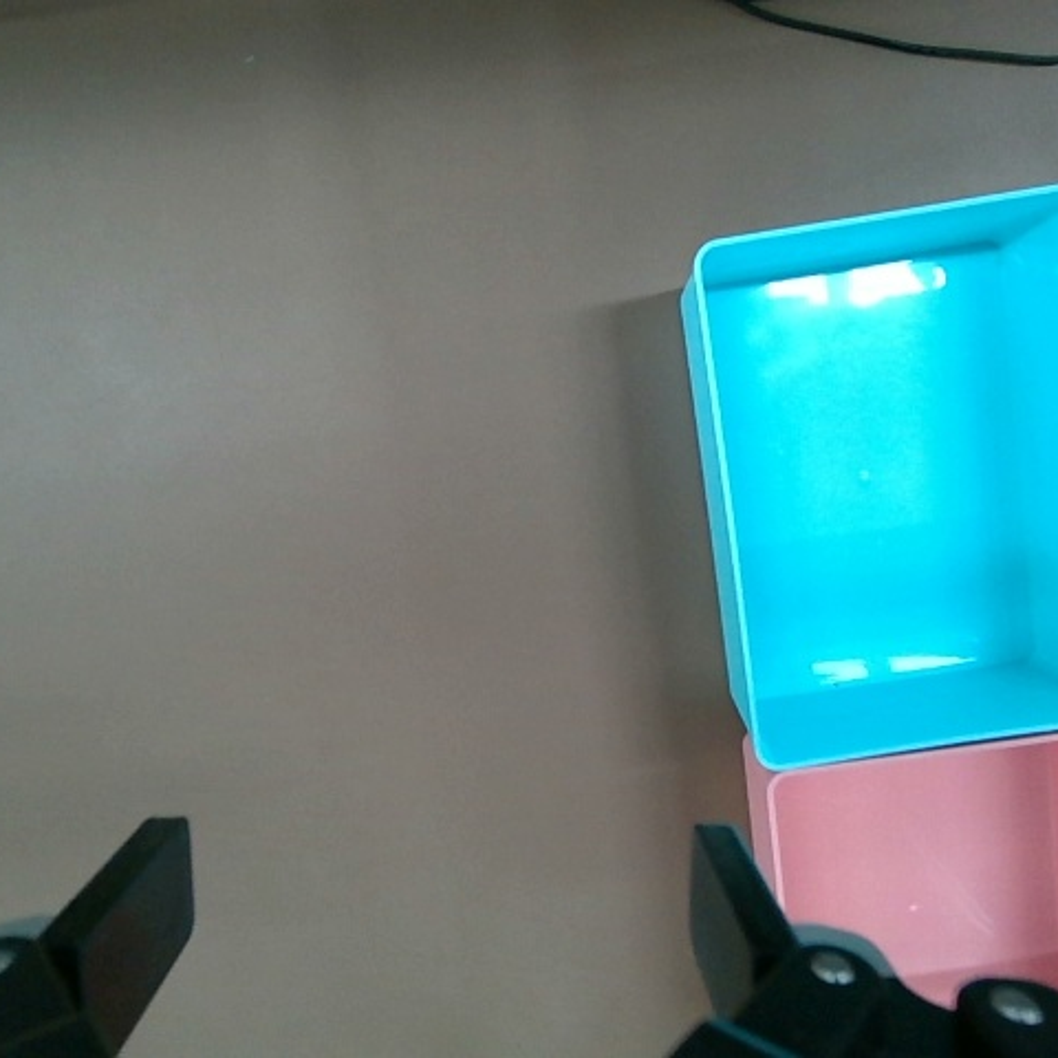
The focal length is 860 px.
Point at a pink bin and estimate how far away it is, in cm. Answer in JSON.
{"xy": [992, 858], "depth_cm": 63.8}
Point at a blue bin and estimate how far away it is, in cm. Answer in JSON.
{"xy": [909, 375], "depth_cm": 60.3}
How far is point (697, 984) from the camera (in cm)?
65.6
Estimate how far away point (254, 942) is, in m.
0.659
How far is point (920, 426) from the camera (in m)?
0.607
